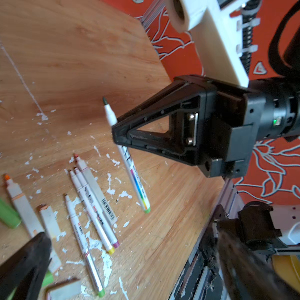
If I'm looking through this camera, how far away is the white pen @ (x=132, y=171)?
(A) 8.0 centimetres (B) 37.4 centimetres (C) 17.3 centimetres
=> C
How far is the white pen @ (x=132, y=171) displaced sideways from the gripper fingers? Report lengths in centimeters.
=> Right by 0.3 centimetres
